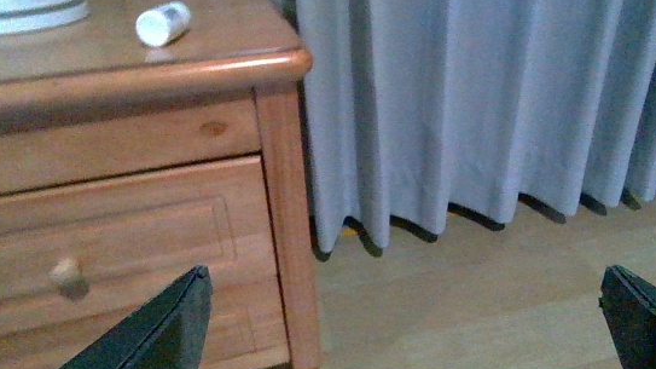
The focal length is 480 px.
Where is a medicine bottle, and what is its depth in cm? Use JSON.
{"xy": [164, 23], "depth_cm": 42.1}
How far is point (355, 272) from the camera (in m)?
0.918
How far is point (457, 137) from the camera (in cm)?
89.5
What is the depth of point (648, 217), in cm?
104.8
